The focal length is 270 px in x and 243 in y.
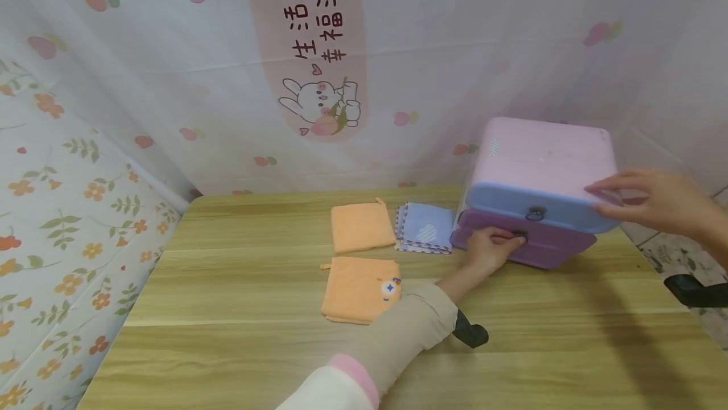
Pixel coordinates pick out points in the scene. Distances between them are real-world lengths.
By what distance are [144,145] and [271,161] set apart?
0.28m

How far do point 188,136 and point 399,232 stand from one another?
1.604 ft

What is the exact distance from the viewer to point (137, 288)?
53.6cm

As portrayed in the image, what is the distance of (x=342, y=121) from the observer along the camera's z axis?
0.54m

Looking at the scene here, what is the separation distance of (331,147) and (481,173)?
0.32 m

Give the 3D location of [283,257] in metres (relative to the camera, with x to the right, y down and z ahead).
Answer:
(-0.165, 0.124, 0.577)

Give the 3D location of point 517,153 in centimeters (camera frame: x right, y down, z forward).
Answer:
(25.4, -9.3, 43.1)

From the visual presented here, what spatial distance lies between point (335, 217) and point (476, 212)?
0.30 metres

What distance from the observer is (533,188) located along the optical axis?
389 mm

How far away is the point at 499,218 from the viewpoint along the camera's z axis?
0.44 m

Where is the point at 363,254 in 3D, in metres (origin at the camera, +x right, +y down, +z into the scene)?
(0.008, 0.113, 0.557)

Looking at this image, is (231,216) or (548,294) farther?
(231,216)

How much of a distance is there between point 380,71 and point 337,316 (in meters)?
0.48

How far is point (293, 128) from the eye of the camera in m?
0.54

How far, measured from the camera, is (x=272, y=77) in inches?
17.87

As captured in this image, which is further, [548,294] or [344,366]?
[548,294]

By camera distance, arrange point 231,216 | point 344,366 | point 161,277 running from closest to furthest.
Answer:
point 344,366
point 161,277
point 231,216

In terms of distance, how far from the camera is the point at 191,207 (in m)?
0.68

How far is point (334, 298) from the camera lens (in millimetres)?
489

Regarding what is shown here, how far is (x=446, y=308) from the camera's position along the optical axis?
329 millimetres

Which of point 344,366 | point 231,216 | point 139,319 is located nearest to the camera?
point 344,366

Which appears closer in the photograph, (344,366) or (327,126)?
(344,366)

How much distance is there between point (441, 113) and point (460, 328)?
16.72 inches
